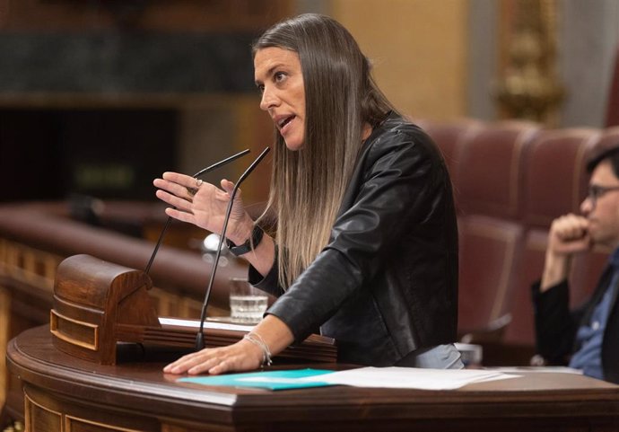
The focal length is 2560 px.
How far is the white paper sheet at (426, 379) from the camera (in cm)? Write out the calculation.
Opposite edges: (317, 376), (506, 379)
True size parallel to the image plane ~ 28.8 cm
Apparent size = sqrt((506 - 317)**2 + (379 - 376)**2) = 189 px
Depth = focal length * true size / apparent size = 2560 * 28.8 / 189 = 390.1 cm
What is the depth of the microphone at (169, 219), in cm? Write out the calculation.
Opposite edges: (246, 148), (144, 271)
True size parallel to the image plane ~ 27.8 cm
Apparent size = sqrt((246 - 144)**2 + (271 - 148)**2) = 160 px
Depth = focal length * true size / apparent size = 2560 * 27.8 / 160 = 444.8 cm
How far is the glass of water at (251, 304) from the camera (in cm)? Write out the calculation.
Opposite edges: (246, 279), (246, 324)
True size parallel to the image plane ~ 9.8 cm
Apparent size = 324 - 279 = 45 px
Depth = focal length * true size / apparent size = 2560 * 9.8 / 45 = 557.5 cm
